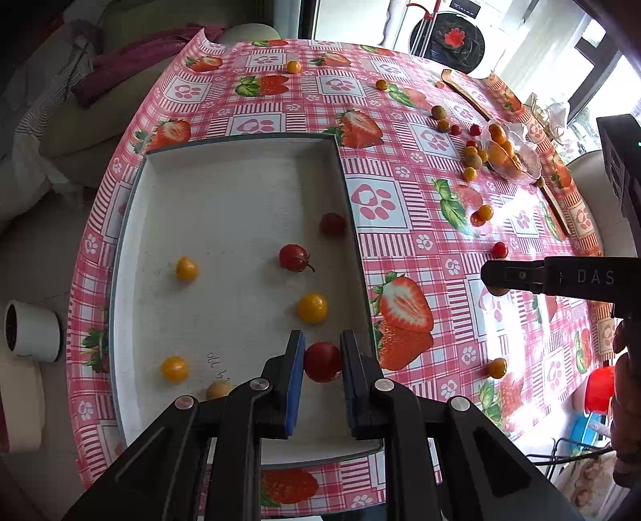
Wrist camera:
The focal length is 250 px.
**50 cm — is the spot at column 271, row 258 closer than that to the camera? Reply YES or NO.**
YES

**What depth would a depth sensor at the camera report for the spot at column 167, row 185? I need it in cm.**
Looks like 22.3 cm.

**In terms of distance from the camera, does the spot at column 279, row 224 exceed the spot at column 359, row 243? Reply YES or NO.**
YES

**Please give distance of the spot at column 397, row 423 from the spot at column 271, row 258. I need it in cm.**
Best guess: 17.6 cm.

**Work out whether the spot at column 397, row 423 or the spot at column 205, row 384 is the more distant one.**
the spot at column 205, row 384

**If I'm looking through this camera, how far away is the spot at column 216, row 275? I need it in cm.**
Roughly 20.1 cm from the viewpoint.

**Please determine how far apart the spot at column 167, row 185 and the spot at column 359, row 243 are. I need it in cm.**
Around 21.7 cm.

